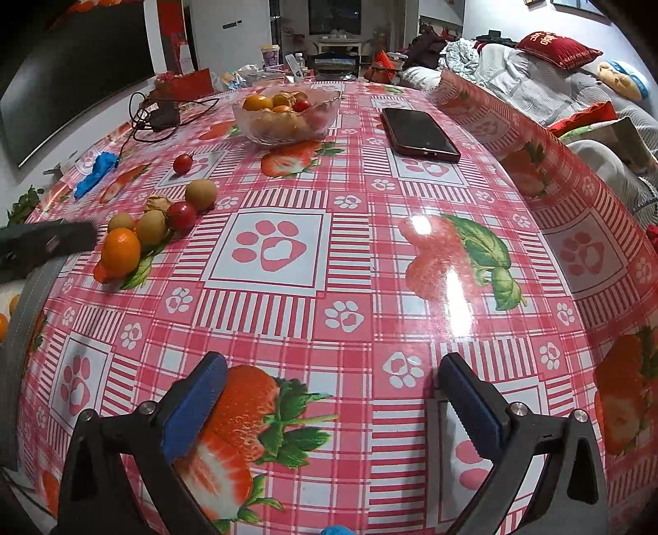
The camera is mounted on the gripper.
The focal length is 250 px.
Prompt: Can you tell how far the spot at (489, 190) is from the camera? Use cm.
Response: The depth is 19.9 centimetres.

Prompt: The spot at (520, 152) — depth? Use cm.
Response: 21.1 centimetres.

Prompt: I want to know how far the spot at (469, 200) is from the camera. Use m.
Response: Its depth is about 0.187 metres.

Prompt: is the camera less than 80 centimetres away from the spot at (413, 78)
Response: No.

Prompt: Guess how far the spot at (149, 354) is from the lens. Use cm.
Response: The camera is 11.1 centimetres from the spot at (149, 354).

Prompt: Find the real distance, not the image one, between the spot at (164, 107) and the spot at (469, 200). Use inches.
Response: Straight line: 22.4 inches.

